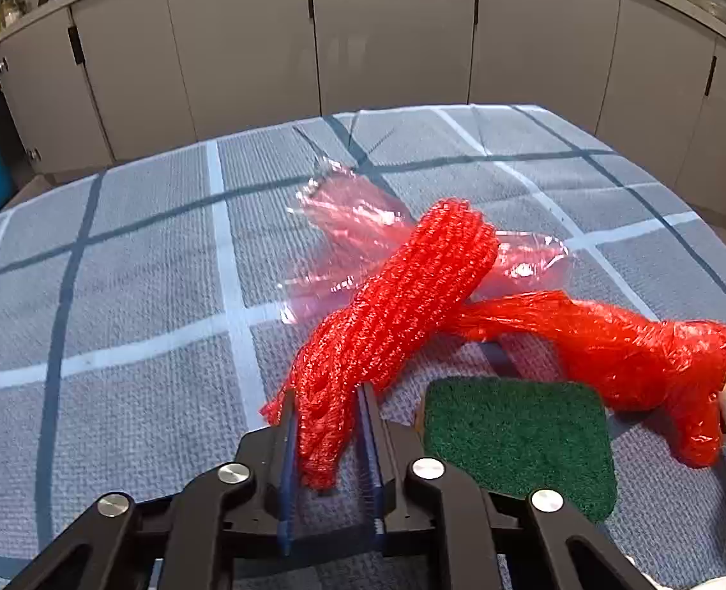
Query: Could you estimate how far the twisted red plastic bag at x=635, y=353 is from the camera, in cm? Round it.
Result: 12 cm
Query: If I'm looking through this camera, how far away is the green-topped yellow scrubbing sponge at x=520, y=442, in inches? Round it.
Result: 4 in
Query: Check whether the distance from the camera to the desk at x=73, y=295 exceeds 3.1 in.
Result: yes
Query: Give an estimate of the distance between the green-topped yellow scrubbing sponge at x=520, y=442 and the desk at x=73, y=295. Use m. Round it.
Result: 0.24 m
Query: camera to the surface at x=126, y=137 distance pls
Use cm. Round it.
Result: 115 cm
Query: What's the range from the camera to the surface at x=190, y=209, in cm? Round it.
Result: 23 cm
